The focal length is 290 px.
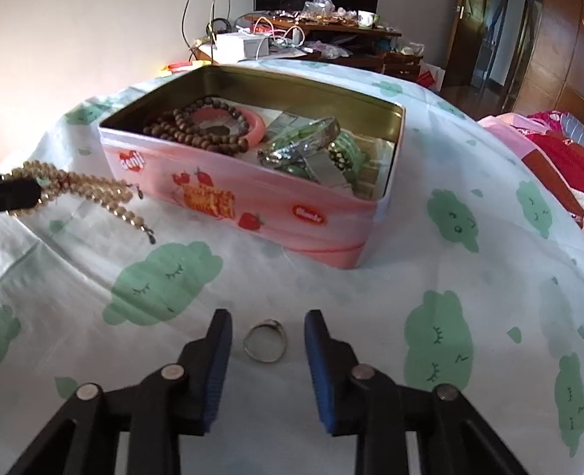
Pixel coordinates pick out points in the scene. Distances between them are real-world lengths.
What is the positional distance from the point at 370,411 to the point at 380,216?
0.293 feet

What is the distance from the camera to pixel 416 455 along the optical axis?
0.089 m

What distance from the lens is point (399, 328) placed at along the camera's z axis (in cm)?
13.2

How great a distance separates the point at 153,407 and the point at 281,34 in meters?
1.496

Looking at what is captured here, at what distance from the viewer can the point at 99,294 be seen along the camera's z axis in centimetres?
12.6

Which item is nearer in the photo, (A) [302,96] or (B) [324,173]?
(B) [324,173]

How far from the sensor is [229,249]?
15.5 centimetres

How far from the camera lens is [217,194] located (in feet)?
0.499

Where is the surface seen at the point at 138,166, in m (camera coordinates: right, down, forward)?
(-0.098, -0.047, 0.163)

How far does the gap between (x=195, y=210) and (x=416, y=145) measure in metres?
0.212

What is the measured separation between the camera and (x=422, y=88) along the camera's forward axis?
1.199ft

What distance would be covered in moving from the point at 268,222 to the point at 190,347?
0.081m

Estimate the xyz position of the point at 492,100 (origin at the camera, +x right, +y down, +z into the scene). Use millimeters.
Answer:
(2718, -1810, 2813)

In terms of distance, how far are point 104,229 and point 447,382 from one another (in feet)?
0.703

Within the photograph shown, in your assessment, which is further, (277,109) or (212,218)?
(277,109)

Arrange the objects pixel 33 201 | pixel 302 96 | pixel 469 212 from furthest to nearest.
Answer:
pixel 302 96, pixel 469 212, pixel 33 201

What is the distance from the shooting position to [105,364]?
0.335 ft

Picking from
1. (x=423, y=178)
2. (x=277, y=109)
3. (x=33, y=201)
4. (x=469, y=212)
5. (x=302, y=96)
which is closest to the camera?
(x=33, y=201)

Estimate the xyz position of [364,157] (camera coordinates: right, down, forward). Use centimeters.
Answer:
(6.0, -6.5, 22.4)

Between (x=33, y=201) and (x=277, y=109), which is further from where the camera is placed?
(x=277, y=109)

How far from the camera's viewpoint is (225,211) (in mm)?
160

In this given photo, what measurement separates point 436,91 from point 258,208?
290.4 cm

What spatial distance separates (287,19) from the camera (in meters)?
1.117
